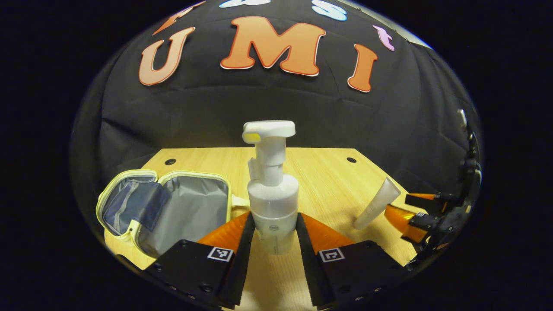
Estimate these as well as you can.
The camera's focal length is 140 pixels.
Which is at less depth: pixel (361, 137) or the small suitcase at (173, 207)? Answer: the small suitcase at (173, 207)
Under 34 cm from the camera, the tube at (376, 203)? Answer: yes
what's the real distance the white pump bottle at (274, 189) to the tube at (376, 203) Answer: 26.3 cm
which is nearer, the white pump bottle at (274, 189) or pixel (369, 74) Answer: the white pump bottle at (274, 189)
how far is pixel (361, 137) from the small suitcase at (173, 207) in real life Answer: 89.1 cm
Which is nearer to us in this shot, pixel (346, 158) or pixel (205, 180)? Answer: pixel (205, 180)
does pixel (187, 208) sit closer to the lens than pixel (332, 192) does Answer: yes
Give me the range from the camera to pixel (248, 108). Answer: 53.7 cm
